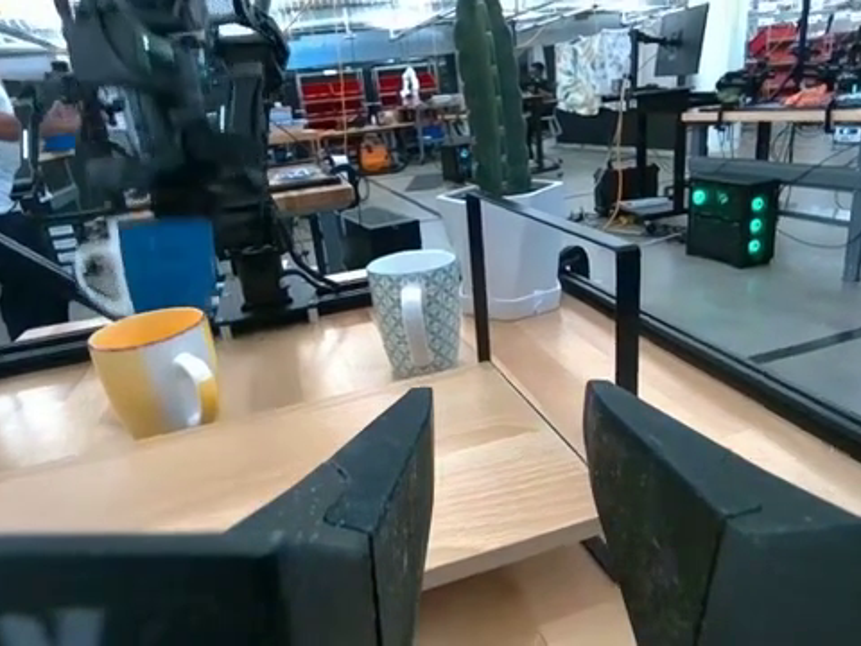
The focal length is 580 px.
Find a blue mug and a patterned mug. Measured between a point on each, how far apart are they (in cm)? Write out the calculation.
Blue mug: at (147, 266), depth ≈ 56.1 cm
Patterned mug: at (415, 277), depth ≈ 53.3 cm
Difference across the image ≈ 26.2 cm
Depth difference = 56.1 - 53.3 = 2.8 cm
Distance = √(difference across the image² + depth difference²) = √(26.2² + 2.8²) = 26.3 cm
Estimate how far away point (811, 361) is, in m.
2.705
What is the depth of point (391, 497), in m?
0.068
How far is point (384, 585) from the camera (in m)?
0.067
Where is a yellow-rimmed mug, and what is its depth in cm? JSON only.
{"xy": [151, 350], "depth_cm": 43.9}
